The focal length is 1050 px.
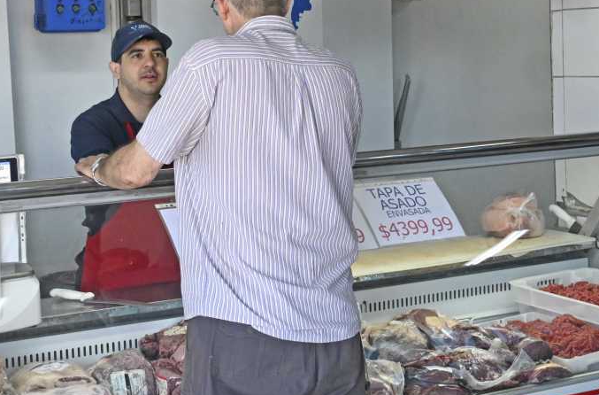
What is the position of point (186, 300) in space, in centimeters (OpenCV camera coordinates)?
(-27, 24, 246)

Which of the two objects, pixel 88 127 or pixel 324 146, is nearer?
pixel 324 146

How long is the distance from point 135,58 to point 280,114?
177 centimetres

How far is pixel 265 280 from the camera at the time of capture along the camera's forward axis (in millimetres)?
2365

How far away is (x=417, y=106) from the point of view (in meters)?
7.71

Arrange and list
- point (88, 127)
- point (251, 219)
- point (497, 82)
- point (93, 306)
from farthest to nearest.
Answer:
point (497, 82)
point (88, 127)
point (93, 306)
point (251, 219)

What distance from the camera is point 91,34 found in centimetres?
595

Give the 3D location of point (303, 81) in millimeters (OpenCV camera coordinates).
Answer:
(10, -261, 2357)

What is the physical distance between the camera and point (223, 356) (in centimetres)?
239

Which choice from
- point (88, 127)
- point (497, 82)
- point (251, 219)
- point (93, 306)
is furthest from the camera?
point (497, 82)

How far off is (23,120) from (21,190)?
11.0ft

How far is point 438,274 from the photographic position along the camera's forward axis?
3.49m

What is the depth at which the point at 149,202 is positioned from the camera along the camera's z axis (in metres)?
2.88

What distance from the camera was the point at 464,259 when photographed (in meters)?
3.53

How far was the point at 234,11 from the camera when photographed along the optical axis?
2.38 metres

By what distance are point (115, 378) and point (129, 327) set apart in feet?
0.62

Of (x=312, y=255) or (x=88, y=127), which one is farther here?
(x=88, y=127)

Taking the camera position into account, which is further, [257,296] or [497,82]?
[497,82]

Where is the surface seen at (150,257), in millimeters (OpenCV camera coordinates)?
(-427, 171, 3000)

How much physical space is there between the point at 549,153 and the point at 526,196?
0.25 meters

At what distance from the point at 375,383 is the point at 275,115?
40.5 inches

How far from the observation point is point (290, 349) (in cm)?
240

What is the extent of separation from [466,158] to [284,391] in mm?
1135
